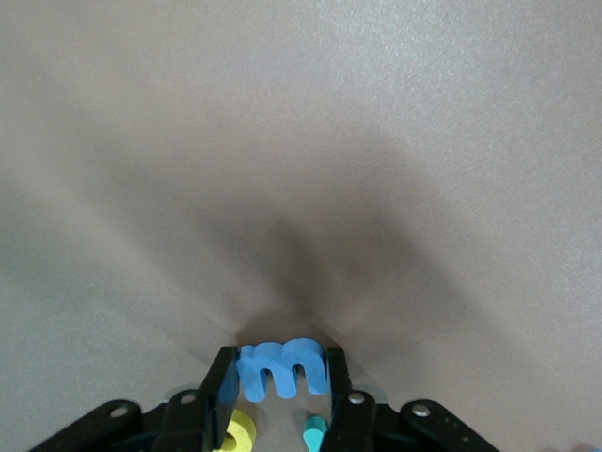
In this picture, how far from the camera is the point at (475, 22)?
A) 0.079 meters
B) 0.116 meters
B
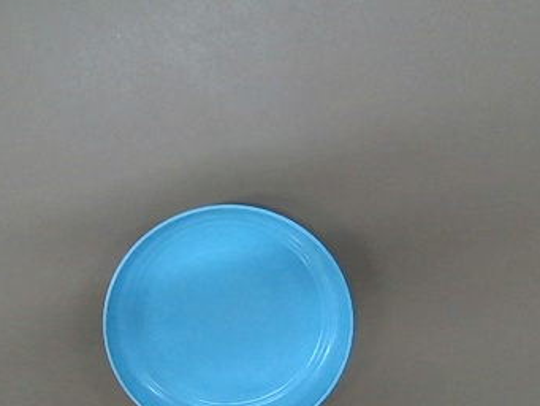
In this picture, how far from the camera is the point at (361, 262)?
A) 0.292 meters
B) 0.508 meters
B
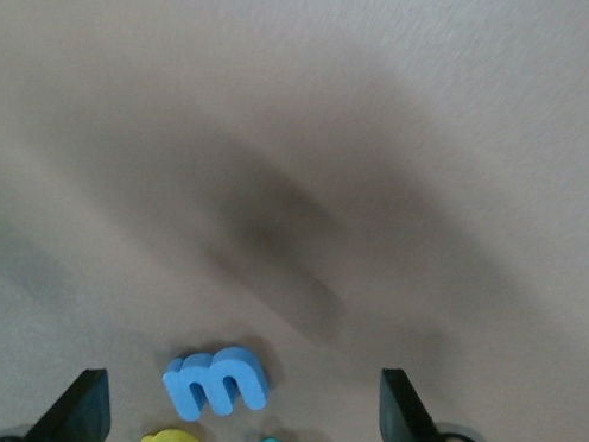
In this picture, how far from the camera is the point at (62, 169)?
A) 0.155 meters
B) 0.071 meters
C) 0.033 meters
A
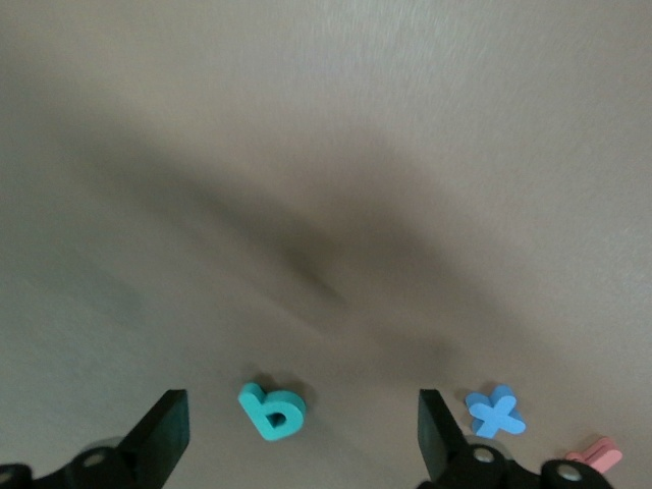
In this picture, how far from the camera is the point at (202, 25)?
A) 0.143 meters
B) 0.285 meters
A
